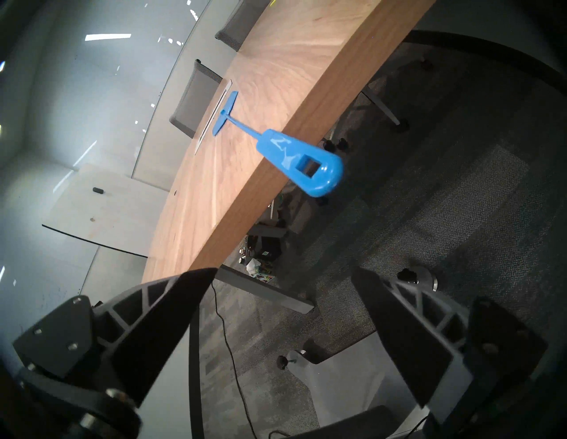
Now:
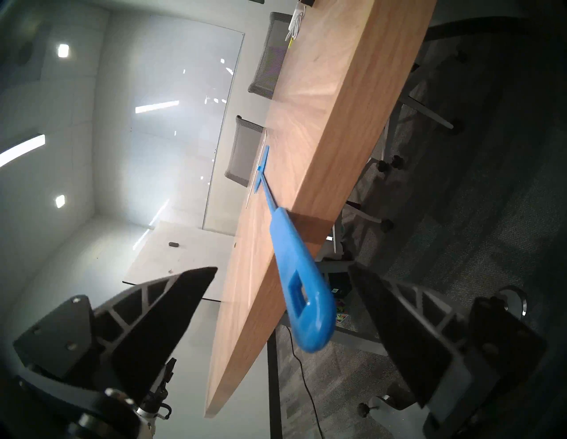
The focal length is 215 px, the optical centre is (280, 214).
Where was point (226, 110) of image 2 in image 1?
[181, 54]
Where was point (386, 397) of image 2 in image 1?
[303, 351]
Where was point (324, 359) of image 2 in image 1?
[246, 317]
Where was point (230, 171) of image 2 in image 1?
[175, 117]
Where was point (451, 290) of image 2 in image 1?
[368, 261]
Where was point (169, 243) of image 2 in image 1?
[93, 189]
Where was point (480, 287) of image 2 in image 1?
[393, 262]
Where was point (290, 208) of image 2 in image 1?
[280, 130]
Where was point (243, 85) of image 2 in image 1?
[209, 31]
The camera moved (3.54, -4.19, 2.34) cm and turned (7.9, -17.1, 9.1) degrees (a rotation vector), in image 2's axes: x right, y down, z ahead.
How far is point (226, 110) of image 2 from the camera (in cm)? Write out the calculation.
In image 1: (181, 54)
Lens distortion: too large to triangulate
Depth: about 266.7 cm
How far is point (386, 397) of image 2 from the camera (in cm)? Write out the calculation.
In image 1: (303, 351)
Lens distortion: too large to triangulate
Depth: about 76.0 cm
